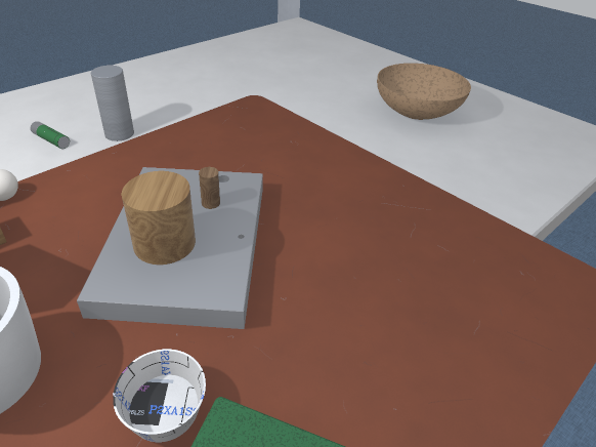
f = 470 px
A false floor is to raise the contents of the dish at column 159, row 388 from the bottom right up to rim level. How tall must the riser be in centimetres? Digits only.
2

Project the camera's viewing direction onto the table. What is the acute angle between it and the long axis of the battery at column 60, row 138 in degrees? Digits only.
59

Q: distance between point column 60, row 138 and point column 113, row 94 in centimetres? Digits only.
7

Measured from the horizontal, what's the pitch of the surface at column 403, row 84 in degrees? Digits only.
47

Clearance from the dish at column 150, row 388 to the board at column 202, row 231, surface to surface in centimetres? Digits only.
3

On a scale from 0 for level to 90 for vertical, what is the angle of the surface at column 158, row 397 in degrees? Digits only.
0

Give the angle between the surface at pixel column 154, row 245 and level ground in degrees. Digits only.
90

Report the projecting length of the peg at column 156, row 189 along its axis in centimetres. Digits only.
5

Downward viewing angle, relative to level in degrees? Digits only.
41

